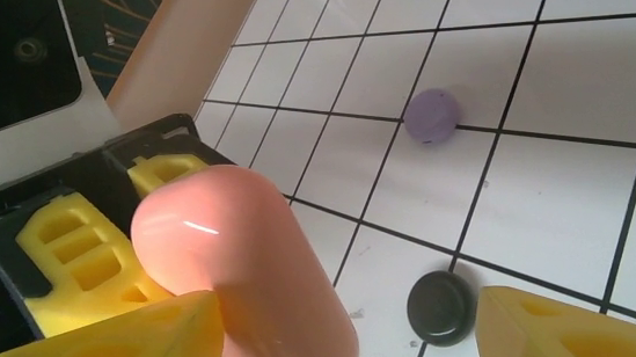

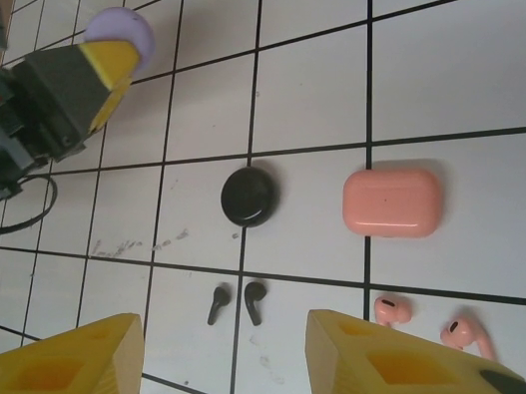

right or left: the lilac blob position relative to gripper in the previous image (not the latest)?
Right.
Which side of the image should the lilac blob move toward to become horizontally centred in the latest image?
Right.
